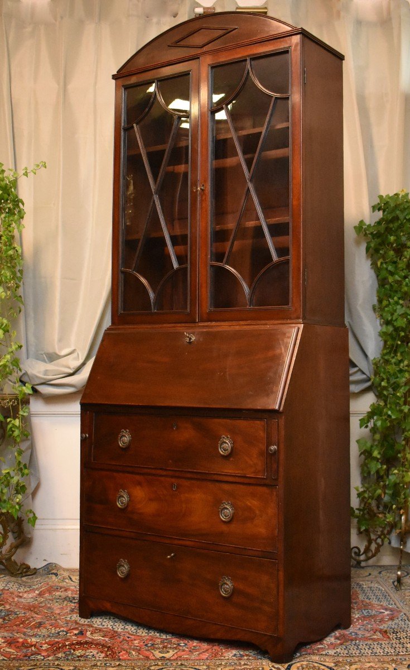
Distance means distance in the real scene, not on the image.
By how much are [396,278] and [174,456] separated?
1.24 metres

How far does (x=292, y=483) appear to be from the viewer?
6.95ft

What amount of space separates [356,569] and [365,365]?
886 millimetres

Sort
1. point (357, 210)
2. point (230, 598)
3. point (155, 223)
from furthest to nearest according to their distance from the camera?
point (357, 210) > point (155, 223) > point (230, 598)

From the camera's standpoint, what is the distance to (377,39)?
3.10 meters

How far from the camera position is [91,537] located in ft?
8.17

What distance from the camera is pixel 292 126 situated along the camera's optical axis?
7.41 feet

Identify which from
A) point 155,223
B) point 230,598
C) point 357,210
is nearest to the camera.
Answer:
point 230,598

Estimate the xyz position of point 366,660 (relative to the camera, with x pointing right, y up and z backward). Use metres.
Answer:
(0.50, -1.01, -2.11)

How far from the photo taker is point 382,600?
261cm

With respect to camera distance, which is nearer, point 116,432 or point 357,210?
point 116,432

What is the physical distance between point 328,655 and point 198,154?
68.3 inches

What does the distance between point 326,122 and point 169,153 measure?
580 millimetres

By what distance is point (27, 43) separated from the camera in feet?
10.8

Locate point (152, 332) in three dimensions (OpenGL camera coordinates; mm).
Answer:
(-194, 9, -2492)

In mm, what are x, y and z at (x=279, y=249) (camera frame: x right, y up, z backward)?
(248, 286, -2279)

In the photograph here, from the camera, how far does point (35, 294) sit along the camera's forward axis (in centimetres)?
328

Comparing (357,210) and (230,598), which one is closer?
(230,598)

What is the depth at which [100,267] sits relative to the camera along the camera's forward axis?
324cm

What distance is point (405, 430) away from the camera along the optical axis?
2822 millimetres

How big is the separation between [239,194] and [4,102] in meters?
1.53

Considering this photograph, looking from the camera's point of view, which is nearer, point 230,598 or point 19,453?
point 230,598

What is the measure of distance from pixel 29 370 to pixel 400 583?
1861 millimetres
